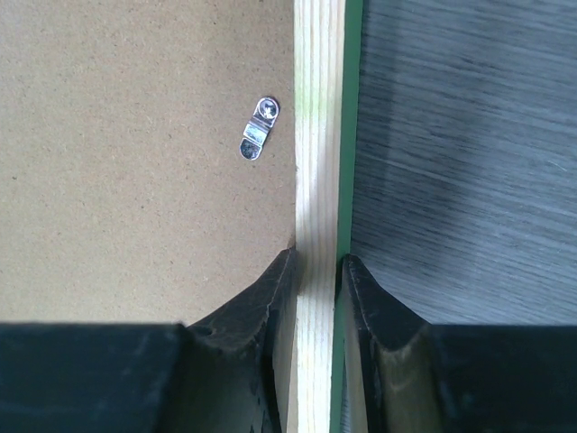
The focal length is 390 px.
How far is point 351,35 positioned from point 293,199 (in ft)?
0.201

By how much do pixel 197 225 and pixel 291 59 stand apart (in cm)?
8.0

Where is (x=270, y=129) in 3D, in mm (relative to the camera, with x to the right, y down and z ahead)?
(-6, -32, 144)

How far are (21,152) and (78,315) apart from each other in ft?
0.313

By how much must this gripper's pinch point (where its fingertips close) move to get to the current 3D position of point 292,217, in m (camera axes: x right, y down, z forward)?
(-0.010, -0.017, 0.004)

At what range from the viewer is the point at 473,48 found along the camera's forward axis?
109 mm

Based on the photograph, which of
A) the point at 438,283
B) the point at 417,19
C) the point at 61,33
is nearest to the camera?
the point at 417,19

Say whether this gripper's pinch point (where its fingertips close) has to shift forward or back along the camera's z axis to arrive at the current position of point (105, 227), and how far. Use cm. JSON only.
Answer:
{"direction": "forward", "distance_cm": 4.8}

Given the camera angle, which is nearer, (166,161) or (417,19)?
(417,19)

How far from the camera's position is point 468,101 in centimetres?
11.5

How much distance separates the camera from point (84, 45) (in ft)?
0.530

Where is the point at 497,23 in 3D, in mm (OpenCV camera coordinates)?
(59, -55, 104)

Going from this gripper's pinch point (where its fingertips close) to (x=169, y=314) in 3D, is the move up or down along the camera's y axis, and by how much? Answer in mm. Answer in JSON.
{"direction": "down", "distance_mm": 32}

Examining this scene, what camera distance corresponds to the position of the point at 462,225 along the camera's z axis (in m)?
0.130

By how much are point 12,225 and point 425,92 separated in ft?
0.733

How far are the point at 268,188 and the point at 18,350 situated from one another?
0.120 metres

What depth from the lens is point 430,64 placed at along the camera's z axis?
0.115 m

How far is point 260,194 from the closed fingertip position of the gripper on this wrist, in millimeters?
35

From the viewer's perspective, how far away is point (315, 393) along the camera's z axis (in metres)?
0.156

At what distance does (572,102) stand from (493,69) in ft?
0.080

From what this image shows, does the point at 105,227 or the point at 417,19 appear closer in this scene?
the point at 417,19

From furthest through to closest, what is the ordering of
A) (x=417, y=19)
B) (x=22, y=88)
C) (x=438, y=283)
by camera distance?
(x=22, y=88), (x=438, y=283), (x=417, y=19)

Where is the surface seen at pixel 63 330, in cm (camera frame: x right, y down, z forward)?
(-2.0, 1.0, 3.7)

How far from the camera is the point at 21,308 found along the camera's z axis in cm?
25.9

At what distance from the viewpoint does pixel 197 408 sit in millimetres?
38

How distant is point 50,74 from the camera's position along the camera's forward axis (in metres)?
0.175

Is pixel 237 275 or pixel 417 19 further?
pixel 237 275
